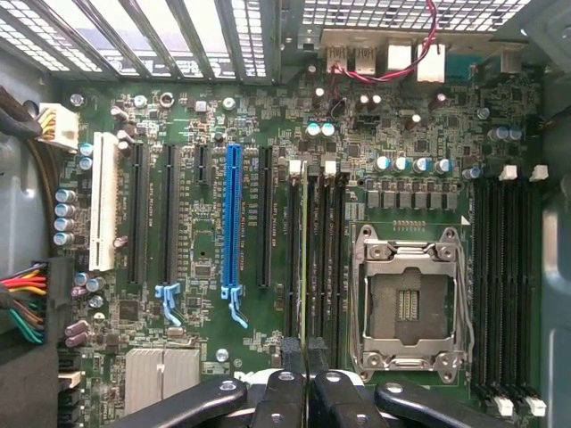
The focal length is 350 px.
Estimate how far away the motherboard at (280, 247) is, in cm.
23.3
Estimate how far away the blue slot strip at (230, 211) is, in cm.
21.9
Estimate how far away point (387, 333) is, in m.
0.228
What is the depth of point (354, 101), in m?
0.234
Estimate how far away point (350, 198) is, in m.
0.233
